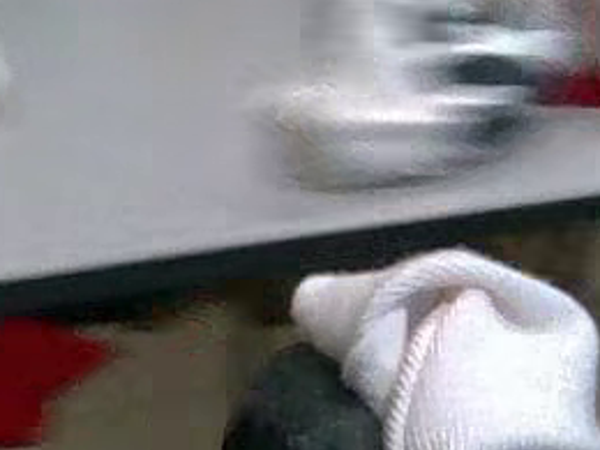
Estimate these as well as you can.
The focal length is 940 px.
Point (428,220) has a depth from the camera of forty centimetres.
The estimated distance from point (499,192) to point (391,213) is six centimetres.
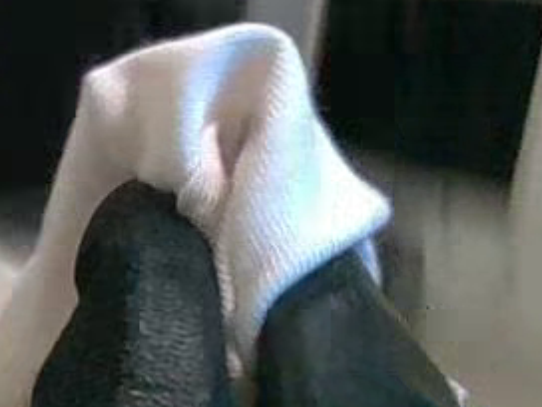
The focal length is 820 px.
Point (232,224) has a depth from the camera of eight centimetres.
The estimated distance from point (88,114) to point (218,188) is three centimetres.
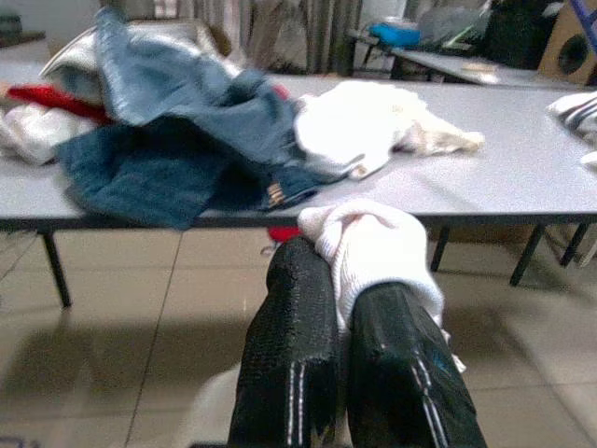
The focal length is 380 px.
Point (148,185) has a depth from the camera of thirty-two centimetres.
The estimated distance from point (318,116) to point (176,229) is twenty-one centimetres.
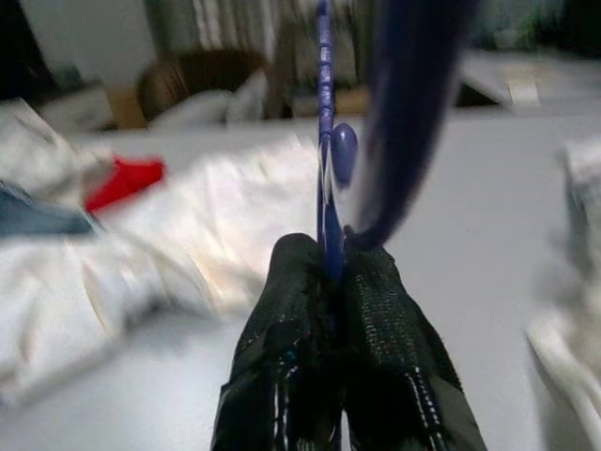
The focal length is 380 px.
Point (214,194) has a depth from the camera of forty centimetres.
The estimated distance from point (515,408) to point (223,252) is twenty-three centimetres.
